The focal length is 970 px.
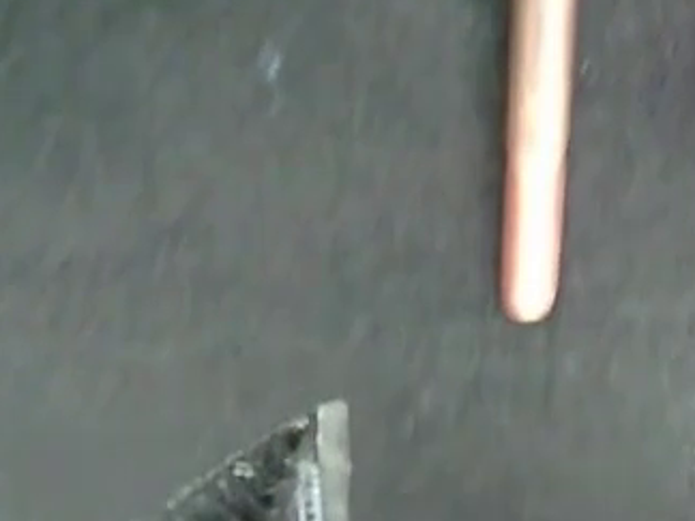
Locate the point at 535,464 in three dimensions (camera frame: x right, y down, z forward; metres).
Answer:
(0.034, 0.037, 0.172)

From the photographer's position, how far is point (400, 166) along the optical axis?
0.517ft

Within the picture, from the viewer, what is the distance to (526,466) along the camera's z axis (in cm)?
17.2

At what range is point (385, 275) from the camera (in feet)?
0.535

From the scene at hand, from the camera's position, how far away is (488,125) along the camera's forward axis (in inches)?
6.09

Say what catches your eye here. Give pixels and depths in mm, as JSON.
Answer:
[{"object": "bolt", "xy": [543, 108], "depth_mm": 145}]

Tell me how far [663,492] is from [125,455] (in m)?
0.098

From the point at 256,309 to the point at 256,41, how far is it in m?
0.044

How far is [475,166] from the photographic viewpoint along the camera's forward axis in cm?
15.7

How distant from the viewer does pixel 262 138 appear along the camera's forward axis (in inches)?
6.21

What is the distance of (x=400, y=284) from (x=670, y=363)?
0.163 feet

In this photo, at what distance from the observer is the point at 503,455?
17.2 cm

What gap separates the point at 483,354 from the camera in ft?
0.545

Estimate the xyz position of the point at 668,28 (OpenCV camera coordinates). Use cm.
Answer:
(4.9, -3.6, 14.8)

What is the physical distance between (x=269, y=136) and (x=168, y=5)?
2.4 cm
